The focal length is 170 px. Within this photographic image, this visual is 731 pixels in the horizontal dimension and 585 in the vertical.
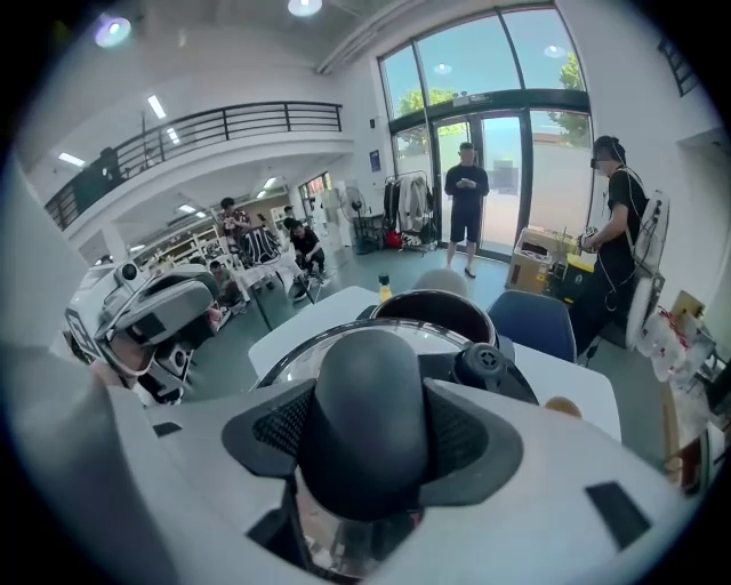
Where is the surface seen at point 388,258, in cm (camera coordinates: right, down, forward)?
(43.6, -88.1, 394.0)

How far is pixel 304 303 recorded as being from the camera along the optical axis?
2692 mm

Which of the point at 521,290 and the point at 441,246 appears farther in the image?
the point at 441,246

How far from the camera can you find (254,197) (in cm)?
545.2

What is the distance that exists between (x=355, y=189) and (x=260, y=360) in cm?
554.0

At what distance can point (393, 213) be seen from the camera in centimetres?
393.9

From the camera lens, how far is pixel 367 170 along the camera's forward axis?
426.5 cm

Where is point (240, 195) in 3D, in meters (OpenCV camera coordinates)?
(-5.176, -4.026, 5.358)

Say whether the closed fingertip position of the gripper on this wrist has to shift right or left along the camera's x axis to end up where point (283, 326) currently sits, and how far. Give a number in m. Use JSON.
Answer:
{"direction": "left", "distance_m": 0.428}

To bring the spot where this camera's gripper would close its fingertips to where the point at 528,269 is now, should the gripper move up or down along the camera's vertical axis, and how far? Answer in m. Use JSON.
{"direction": "up", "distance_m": 0.437}

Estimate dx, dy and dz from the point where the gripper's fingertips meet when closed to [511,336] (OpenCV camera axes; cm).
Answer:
(64.5, 12.7, 53.9)

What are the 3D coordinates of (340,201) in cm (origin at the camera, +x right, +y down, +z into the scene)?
(-95.6, -311.2, 519.0)

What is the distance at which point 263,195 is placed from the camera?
5621mm

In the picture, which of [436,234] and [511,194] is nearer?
[511,194]

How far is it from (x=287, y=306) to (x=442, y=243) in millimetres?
3712

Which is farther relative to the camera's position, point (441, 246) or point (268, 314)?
point (441, 246)

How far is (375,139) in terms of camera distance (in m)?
3.54

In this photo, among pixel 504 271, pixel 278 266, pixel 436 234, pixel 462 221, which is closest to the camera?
pixel 278 266

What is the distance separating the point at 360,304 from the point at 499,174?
3.64 meters

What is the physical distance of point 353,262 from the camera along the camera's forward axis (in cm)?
410.3

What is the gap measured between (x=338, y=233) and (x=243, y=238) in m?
4.30

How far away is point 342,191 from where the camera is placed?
4.89m

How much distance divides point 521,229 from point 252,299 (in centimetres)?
535.9

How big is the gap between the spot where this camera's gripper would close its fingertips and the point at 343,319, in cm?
70.8

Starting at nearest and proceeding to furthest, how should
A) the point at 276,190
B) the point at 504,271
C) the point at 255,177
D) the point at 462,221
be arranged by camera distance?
1. the point at 462,221
2. the point at 504,271
3. the point at 255,177
4. the point at 276,190

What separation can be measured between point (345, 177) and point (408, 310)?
6207 mm

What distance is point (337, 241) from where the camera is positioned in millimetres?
5789
